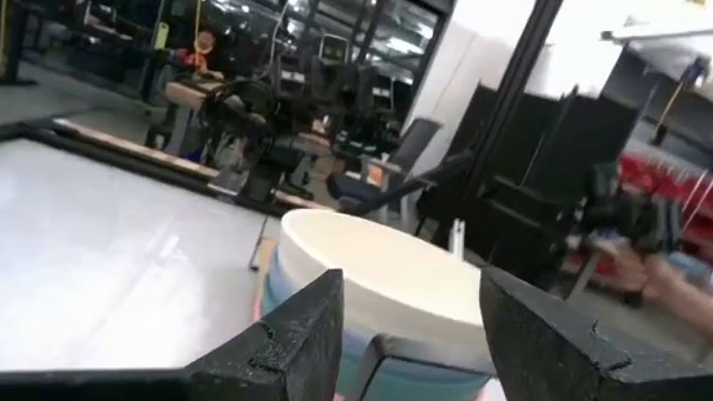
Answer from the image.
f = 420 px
[request] How far into the scene is point (497, 36), counting from the camera in meters?
[reply] The depth is 3.43 metres.
[request] What's nearer the camera in this picture, point (128, 84) or point (271, 321)?
[reply] It's point (271, 321).
[request] depth of point (71, 105)
Give it in meters.
[reply] Somewhere near 3.30 metres.
[request] Give me the range from the camera to point (661, 111). Give it in meters.
[reply] 4.00 metres from the camera.
[request] what depth is point (556, 161) at
Give it in meters.
[reply] I'd estimate 2.24 metres.
[request] what's the real distance point (497, 36) to point (661, 111)
Give it in meters.
[reply] About 1.99 metres apart.
